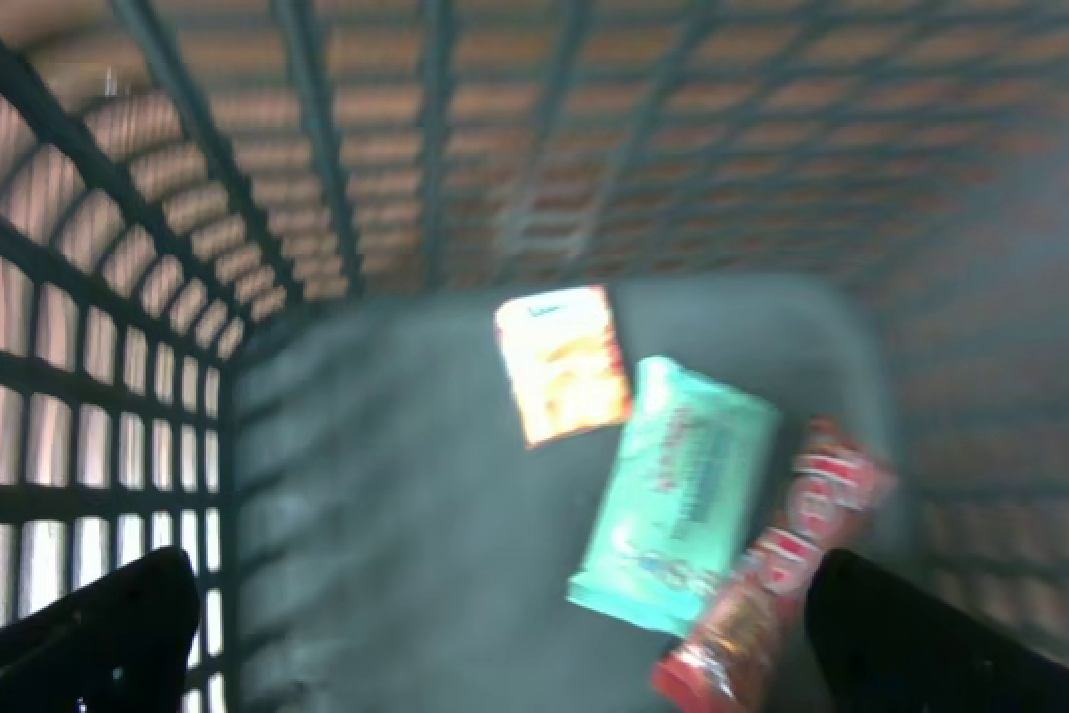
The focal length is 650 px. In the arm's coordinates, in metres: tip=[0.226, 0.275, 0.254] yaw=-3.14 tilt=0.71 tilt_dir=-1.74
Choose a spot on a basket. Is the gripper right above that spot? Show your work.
Basket: at (373, 545)
Where the gripper would land: (423, 534)
Gap right in the picture ≈ -0.025 m
Gap up in the picture ≈ -0.006 m
Picture right, in the arm's axes = (cos(yaw), sin(yaw)) = (cos(-3.14), sin(-3.14)) = (-1.000, -0.002)
Picture up, in the arm's axes = (-sin(yaw), cos(yaw)) = (0.002, -1.000)
Move = gap right · picture right + gap up · picture up = -0.025 · (-1.000, -0.002) + (-0.006) · (0.002, -1.000) = (0.025, 0.006) m
Goal = tip + move = (0.226, 0.275) + (0.025, 0.006) = (0.251, 0.281) m
Length of the move = √(0.025² + 0.006²) = 0.026 m
Lined up (within 0.02 m)? 0.026 ≥ 0.02, so no
